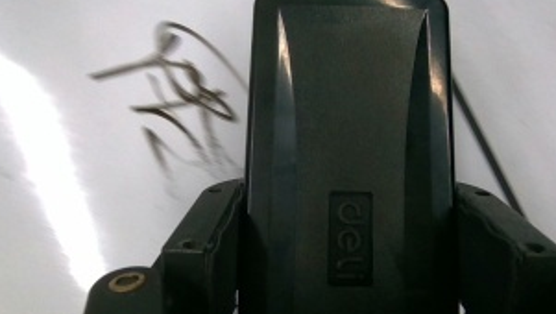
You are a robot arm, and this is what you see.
Q: Say the depth of the black eraser at (346, 187). Answer in centimetres. No need to be exact.
A: 8
Q: Of the point at (497, 272) and the point at (159, 226), which has the smaller depth?
A: point at (497, 272)
Q: Next: the point at (484, 2) or the point at (399, 28), which is closer to the camera?
A: point at (399, 28)
Q: Using depth, how far is the black eraser at (346, 187) from the point at (507, 87)? Answer in centimetres. No need to be exact.
A: 9
Q: Camera-to-point at (507, 87) range? Answer in centimetres. No need to be exact.
A: 14
Q: distance from camera to the point at (457, 56)? Answer in centimetres. No need to be exact.
A: 14
Q: Can you tell how far the point at (193, 248) is from the camera? Answer in centimetres. No need to be exact.
A: 6
Q: Please compute the straight-line distance between the point at (159, 226) and the point at (497, 272). Answer in centimetres. No need to be exact.
A: 9
